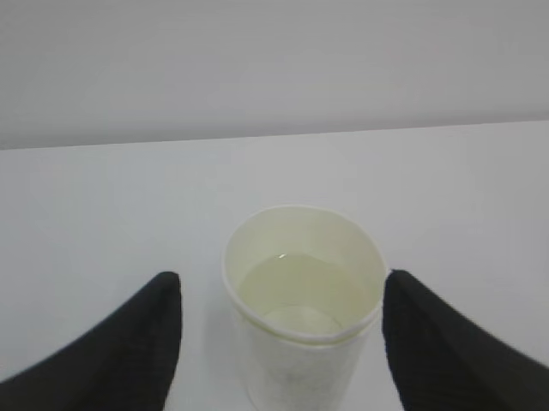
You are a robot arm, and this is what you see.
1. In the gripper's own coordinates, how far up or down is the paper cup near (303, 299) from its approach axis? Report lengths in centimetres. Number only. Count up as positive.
-5.9
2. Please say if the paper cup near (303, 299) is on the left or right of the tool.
right
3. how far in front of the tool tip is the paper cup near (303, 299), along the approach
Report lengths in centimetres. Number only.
8.4
